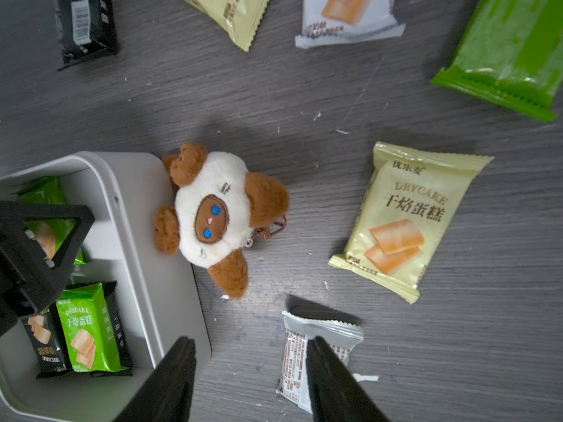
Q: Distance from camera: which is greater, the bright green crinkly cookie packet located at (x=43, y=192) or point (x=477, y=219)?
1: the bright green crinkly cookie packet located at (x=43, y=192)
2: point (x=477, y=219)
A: 1
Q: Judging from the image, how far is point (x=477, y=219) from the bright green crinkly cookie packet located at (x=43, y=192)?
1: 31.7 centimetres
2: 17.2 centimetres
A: 1
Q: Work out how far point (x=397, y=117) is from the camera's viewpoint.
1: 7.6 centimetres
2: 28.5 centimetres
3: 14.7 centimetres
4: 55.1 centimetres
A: 3
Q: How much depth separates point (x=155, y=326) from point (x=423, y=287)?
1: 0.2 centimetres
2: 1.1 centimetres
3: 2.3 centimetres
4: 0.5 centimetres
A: 3
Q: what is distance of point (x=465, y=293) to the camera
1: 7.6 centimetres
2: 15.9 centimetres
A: 2
